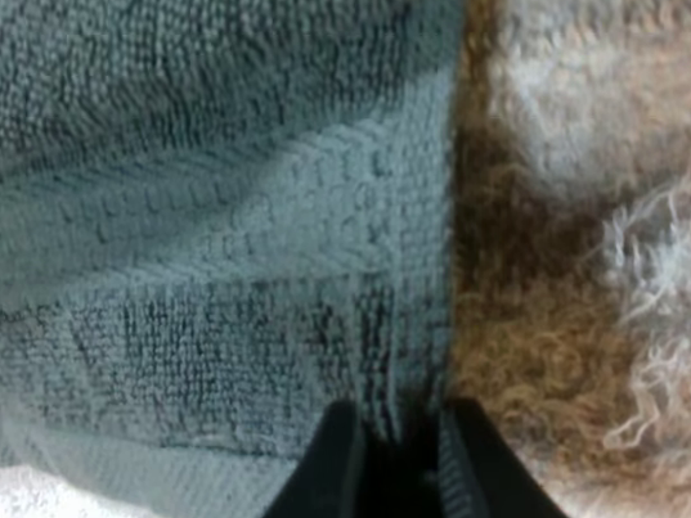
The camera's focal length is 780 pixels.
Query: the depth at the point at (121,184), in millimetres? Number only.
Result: 154
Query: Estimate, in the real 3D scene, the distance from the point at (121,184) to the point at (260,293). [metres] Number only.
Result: 0.038
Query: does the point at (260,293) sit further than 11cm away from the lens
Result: Yes.
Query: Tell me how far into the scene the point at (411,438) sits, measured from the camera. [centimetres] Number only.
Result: 10.3
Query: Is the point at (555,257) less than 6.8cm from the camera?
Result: No.
